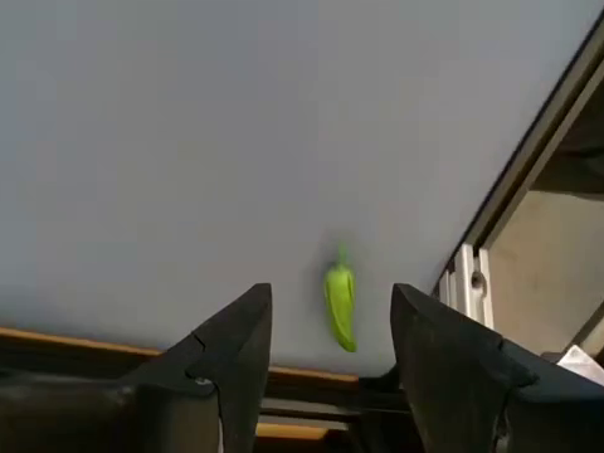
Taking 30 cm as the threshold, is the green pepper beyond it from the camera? No
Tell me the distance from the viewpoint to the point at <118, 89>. That's 15 cm.
